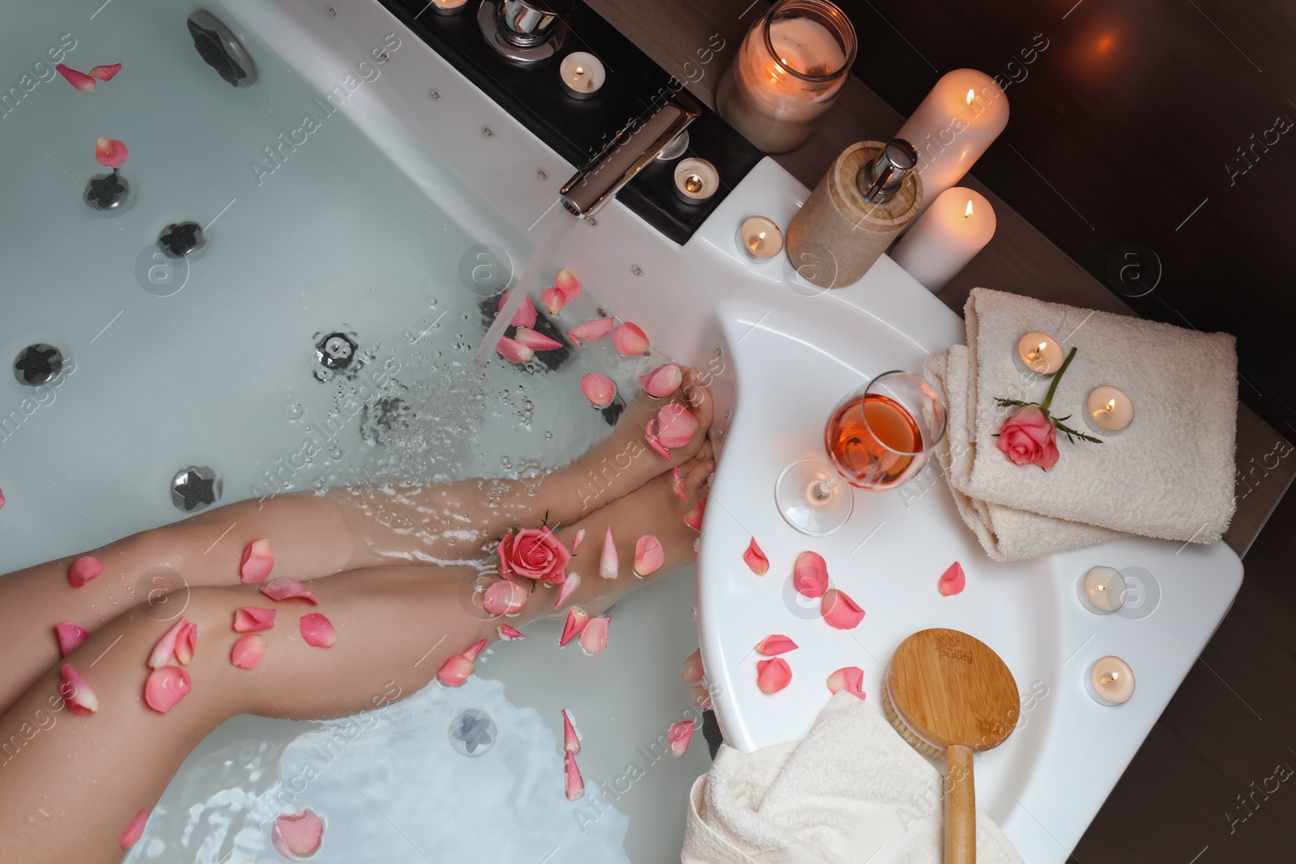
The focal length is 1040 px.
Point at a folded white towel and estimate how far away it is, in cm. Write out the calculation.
Location: (1131, 461)
Opposite edges: (969, 352), (1231, 479)
Size in pixels = sqrt((1231 - 969)**2 + (479 - 352)**2) = 291 px
Actual size ~ 23.7 cm
Depth = focal length * actual size / size in pixels = 1040 * 23.7 / 291 = 84.7 cm
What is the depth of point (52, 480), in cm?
111.3
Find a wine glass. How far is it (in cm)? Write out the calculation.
Location: (863, 451)
Opposite edges: (788, 521), (932, 388)
Size in pixels = sqrt((932 - 788)**2 + (521 - 388)**2) = 196 px
Actual size ~ 15.6 cm
Depth = focal length * actual size / size in pixels = 1040 * 15.6 / 196 = 82.8 cm
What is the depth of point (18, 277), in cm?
112.5
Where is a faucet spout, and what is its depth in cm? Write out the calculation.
Location: (628, 155)
Opposite edges: (567, 209), (691, 97)
Size in pixels = sqrt((691 - 567)**2 + (209 - 97)**2) = 167 px
Actual size ~ 12.5 cm
Depth = focal length * actual size / size in pixels = 1040 * 12.5 / 167 = 77.8 cm
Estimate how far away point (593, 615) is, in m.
1.123
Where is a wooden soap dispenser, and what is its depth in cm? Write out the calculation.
Location: (855, 213)
Opposite edges: (803, 278), (909, 142)
Size in pixels = sqrt((909 - 803)**2 + (278 - 142)**2) = 172 px
Actual size ~ 13.5 cm
Depth = focal length * actual size / size in pixels = 1040 * 13.5 / 172 = 81.6 cm
